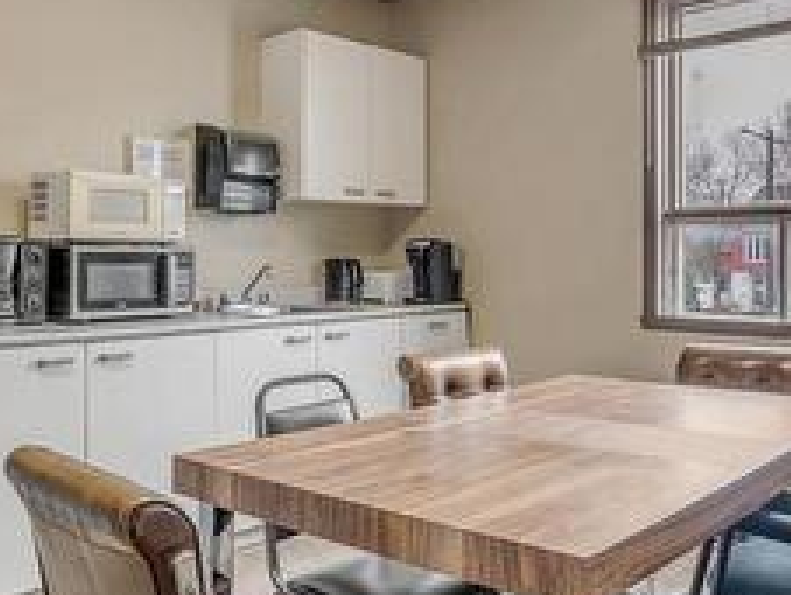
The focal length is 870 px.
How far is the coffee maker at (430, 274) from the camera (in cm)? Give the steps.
Edge pixels: (433, 236), (433, 304)
Real size: about 35.7 cm
Size in pixels = 304 - 236 = 68 px
Distance = focal length * real size / size in pixels = 870 * 35.7 / 68 = 456.8 cm
